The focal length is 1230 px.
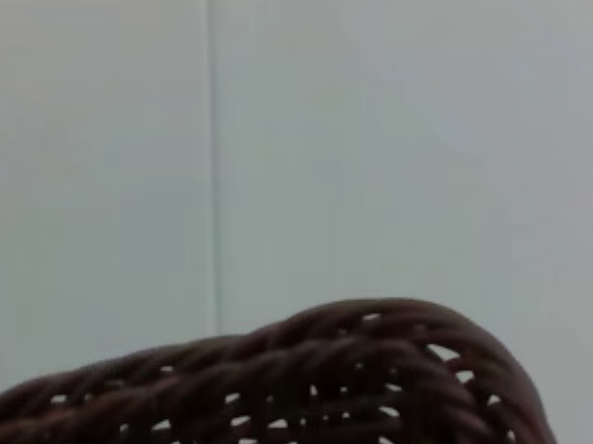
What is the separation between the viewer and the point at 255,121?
2.294ft

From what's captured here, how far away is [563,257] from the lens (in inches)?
21.84

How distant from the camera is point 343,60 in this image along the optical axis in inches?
25.89

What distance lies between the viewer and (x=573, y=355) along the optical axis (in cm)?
54.6

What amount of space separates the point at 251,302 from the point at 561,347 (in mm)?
199

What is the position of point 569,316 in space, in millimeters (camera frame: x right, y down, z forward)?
(121, 42, 549)

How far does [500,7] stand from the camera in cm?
59.2

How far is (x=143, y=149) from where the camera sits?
30.36 inches

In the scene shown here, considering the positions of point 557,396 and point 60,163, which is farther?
point 60,163

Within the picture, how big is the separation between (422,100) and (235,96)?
0.454ft

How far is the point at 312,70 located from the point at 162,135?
0.128 m

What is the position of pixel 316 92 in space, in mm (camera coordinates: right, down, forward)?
(11, -69, 669)

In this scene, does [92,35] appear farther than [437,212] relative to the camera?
Yes

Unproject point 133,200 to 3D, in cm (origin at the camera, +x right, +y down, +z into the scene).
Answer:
(-10.2, -1.3, 77.3)

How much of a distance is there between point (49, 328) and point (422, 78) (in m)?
0.347

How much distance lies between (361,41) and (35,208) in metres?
0.310

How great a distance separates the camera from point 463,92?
0.600 metres

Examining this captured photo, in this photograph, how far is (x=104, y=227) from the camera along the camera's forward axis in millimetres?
794

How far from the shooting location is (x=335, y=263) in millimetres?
646

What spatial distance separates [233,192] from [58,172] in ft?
0.601
